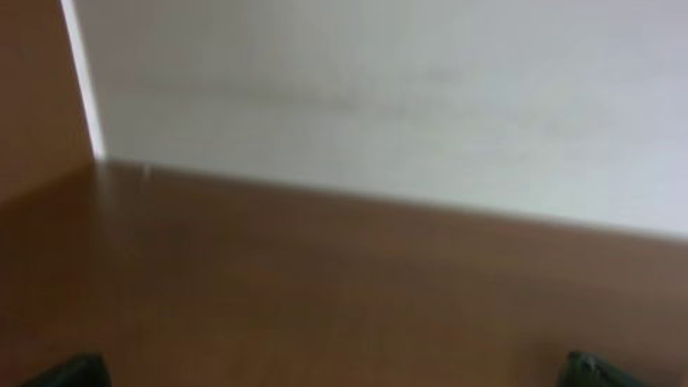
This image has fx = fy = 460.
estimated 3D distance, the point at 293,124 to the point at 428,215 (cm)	22.6
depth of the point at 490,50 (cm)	54.8
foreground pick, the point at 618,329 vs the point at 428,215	point at 618,329
